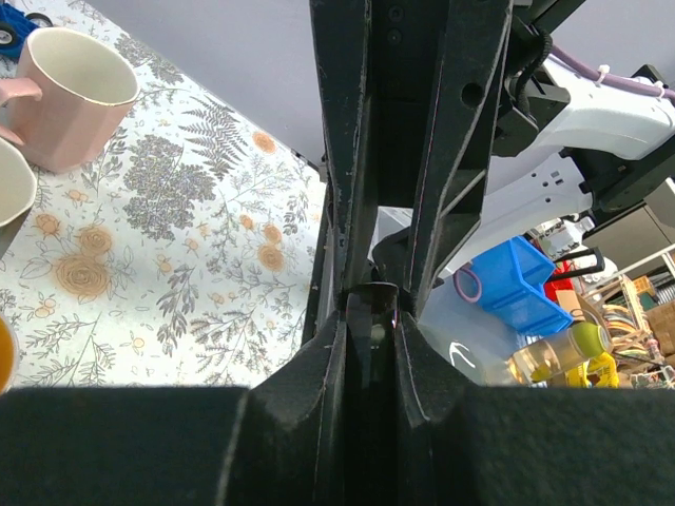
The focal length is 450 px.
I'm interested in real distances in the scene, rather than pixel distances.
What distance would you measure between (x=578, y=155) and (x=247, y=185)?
1.371ft

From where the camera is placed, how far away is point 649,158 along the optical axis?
16.17 inches

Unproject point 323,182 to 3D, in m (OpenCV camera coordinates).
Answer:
(-0.020, -0.109, 0.715)

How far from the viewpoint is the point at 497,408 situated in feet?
0.11

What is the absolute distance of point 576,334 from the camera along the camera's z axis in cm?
81.5

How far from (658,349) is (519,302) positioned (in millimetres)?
3241

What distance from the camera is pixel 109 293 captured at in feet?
1.41

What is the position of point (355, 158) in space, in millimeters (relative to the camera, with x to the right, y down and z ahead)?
(7, -32, 155)

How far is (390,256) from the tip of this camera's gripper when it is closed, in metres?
0.41

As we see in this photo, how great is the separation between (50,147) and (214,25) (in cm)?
36.9

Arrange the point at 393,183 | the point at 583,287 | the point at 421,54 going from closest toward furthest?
the point at 421,54 < the point at 393,183 < the point at 583,287

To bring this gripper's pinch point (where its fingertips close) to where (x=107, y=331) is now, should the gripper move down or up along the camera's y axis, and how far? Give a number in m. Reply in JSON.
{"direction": "down", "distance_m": 0.048}

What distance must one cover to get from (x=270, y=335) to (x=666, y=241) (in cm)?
439.6

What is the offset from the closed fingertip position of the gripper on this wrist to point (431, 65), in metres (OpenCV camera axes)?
(0.023, -0.090, 0.019)

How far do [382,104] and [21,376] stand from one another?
0.34 meters

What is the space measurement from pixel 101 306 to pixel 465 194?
1.165 feet

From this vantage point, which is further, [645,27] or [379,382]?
[645,27]

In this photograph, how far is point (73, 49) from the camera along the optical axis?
41.9 centimetres

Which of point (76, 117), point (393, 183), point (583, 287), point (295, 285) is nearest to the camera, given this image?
point (393, 183)

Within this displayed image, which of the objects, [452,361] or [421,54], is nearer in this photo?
[421,54]

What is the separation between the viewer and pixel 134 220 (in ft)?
1.60

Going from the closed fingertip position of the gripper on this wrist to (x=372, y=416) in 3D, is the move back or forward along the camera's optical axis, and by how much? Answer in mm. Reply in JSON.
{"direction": "back", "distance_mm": 43}

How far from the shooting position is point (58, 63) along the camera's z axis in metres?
0.42

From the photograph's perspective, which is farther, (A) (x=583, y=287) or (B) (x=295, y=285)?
(A) (x=583, y=287)

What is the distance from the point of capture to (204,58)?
72.0cm

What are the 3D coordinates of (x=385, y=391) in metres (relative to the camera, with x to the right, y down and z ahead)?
(0.012, 0.034, 0.110)

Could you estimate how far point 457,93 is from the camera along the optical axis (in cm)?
14.9
